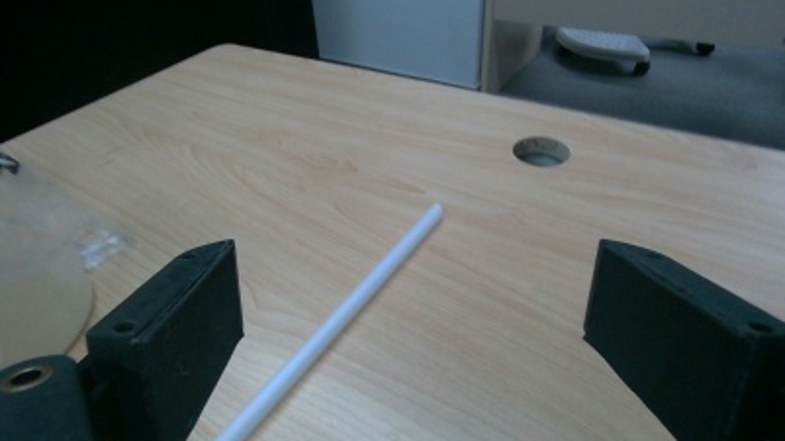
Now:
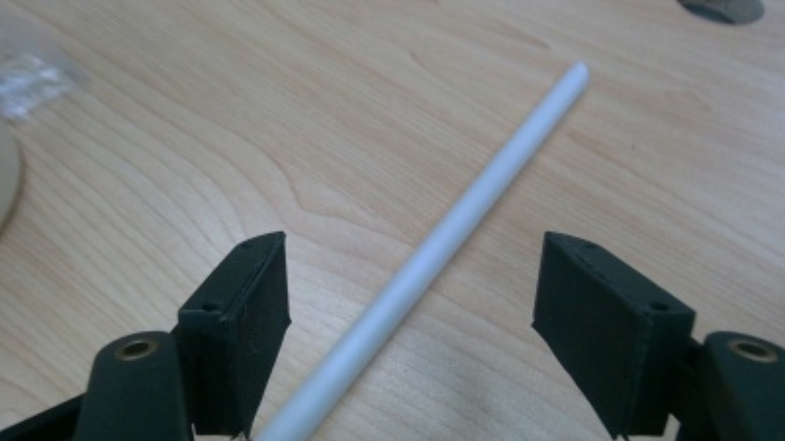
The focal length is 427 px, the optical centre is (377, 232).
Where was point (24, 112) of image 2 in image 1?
[96, 265]
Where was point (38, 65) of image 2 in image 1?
[106, 236]
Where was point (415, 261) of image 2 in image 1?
[318, 332]
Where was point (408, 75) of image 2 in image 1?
[332, 220]
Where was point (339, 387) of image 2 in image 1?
[267, 407]
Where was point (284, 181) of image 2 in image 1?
[249, 292]
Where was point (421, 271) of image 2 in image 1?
[322, 337]
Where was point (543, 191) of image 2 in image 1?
[407, 284]
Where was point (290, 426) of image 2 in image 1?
[237, 431]
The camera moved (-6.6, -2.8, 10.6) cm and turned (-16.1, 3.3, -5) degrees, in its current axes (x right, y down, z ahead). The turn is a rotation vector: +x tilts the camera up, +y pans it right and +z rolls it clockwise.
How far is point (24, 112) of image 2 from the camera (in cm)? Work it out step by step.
Match in image 1: (96, 265)
Lens distortion: small
Without the rotation = (96, 265) rotated by (16.1, -3.3, 5) degrees = (54, 115)
Parallax in x = 54 - 24 = 30 px
Pixels from centre = 54 - 377 = -323 px
Depth = (focal length * move right - pixels from centre * move ahead) / parallax = (427 * (-6.6) - (-323) * 10.6) / 30 = (-2818.2 - (-3423.8)) / 30 = 605.6 / 30 = 20.2 cm
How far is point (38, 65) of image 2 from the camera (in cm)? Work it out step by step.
Match in image 1: (106, 236)
Lens distortion: small
Without the rotation = (106, 236) rotated by (16.1, -3.3, 5) degrees = (62, 83)
Parallax in x = 62 - 38 = 24 px
Pixels from centre = 62 - 377 = -315 px
Depth = (focal length * move right - pixels from centre * move ahead) / parallax = (427 * (-6.6) - (-315) * 10.6) / 24 = (-2818.2 - (-3339)) / 24 = 520.8 / 24 = 21.7 cm
